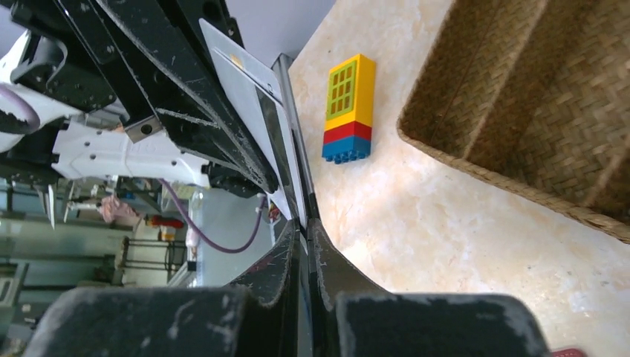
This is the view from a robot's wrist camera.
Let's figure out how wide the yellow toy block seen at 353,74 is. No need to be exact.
7 centimeters
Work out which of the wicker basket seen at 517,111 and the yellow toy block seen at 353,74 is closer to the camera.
the wicker basket
